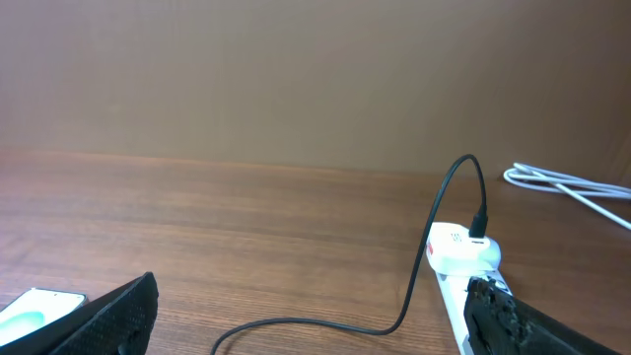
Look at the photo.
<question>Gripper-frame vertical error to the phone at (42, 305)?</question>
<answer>0.170 m down.</answer>
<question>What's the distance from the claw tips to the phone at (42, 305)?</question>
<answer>0.349 m.</answer>
